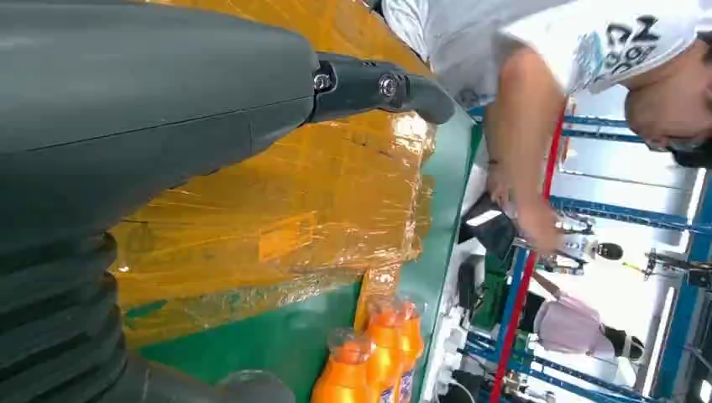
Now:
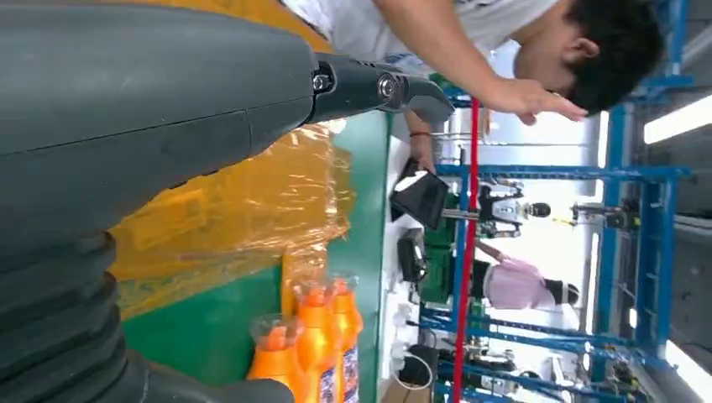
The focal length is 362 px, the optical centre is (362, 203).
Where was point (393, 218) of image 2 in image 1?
[459, 242]
